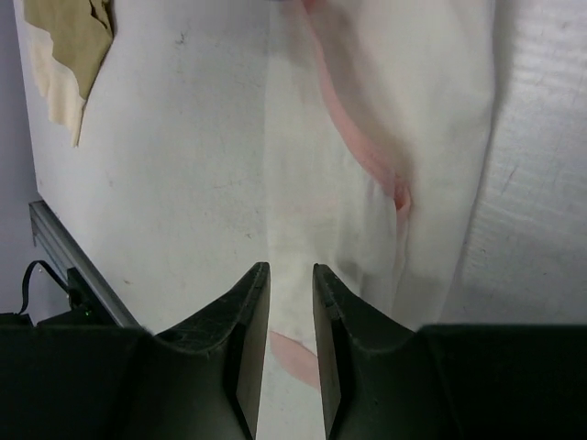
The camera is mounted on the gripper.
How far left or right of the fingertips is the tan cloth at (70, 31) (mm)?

210 to the left

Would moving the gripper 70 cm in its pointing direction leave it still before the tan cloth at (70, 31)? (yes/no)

no

